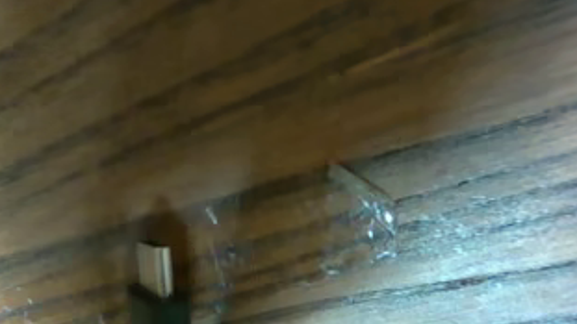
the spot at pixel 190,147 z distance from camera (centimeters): 8.2
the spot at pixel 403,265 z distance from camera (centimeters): 8.9
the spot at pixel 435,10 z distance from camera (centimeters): 7.3
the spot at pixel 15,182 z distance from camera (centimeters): 8.5
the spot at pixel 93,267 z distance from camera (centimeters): 9.2
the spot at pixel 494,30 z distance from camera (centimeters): 7.4
